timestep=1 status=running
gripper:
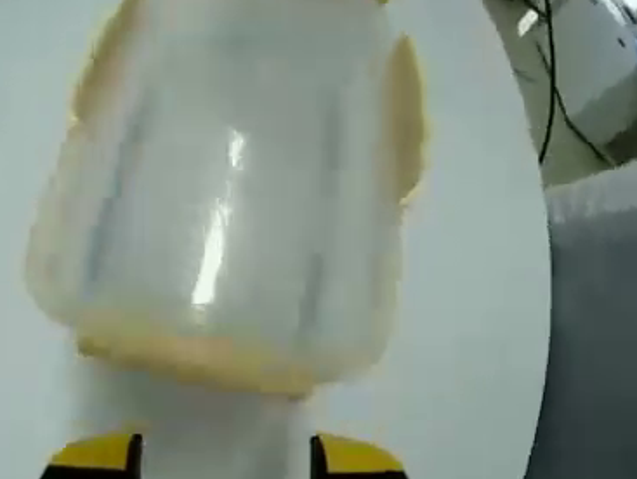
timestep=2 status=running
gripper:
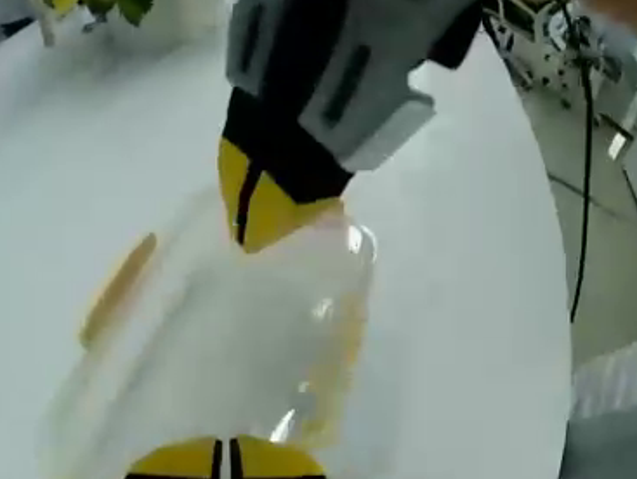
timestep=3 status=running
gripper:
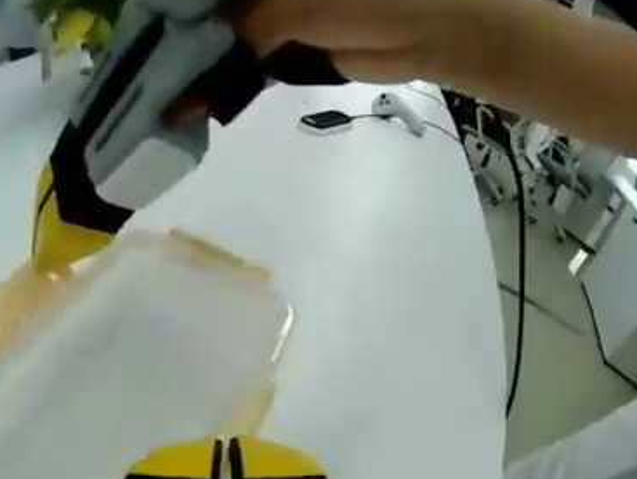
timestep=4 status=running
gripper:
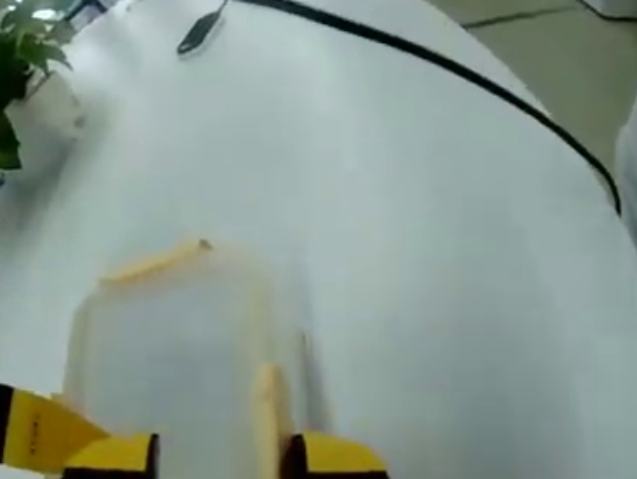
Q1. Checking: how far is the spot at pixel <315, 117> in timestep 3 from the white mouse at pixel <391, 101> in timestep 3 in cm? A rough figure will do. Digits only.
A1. 24

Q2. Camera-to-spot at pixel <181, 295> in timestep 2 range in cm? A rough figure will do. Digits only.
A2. 23

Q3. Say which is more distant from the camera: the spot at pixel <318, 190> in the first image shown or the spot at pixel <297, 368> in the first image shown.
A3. spot at pixel <318, 190> in the first image shown

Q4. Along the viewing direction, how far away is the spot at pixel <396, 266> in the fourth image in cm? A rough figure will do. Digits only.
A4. 20

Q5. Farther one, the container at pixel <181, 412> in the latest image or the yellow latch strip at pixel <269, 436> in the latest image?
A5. container

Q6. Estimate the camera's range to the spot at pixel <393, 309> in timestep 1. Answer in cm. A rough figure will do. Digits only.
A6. 19

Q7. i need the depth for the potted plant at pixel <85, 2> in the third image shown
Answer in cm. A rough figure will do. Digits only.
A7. 33

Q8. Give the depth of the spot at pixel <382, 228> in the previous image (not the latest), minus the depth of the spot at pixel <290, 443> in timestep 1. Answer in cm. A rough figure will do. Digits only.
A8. 25

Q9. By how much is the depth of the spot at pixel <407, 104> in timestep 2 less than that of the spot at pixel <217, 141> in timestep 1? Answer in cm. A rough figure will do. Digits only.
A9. 9

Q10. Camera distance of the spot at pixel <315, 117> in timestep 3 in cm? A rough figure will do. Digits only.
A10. 59

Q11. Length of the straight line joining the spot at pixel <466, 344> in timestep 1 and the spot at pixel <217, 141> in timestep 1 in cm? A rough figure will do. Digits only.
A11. 18

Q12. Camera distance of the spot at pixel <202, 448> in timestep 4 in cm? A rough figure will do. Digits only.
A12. 17

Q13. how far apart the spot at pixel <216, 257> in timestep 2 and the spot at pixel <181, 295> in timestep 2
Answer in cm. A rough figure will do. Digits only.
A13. 4

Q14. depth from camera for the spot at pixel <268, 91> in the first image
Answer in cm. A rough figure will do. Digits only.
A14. 20

